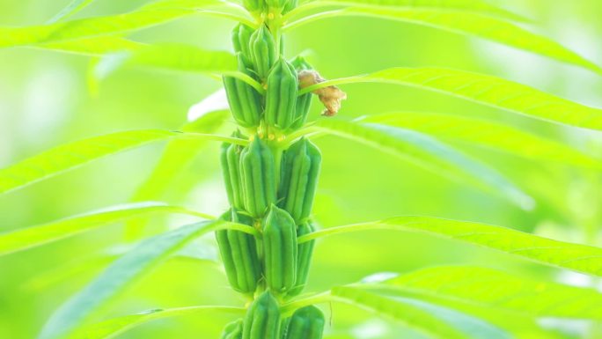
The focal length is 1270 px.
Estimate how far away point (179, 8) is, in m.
0.392
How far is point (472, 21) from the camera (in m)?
0.387
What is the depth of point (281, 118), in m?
0.406
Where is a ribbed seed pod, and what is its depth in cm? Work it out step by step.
Position in the image: (279, 250)
Edges: (278, 208), (281, 292)
Size in pixels = √((281 - 278)² + (292 - 208)²) = 84 px
Actual size ≈ 2.7 cm
Distance = focal length × actual size / size in pixels = 1270 × 2.7 / 84 = 40.8 cm
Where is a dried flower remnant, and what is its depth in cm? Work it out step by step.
Position in the image: (324, 92)
Edges: (301, 70), (340, 108)
Size in pixels = √((340 - 301)² + (108 - 70)²) = 54 px
Actual size ≈ 1.8 cm
Distance = focal length × actual size / size in pixels = 1270 × 1.8 / 54 = 42.3 cm
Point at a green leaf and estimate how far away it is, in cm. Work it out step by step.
Position in the image: (467, 29)
Edges: (285, 26), (599, 69)
Size in pixels = √((599 - 285)² + (69 - 26)²) = 317 px
Actual size ≈ 9.6 cm
Distance = focal length × actual size / size in pixels = 1270 × 9.6 / 317 = 38.5 cm
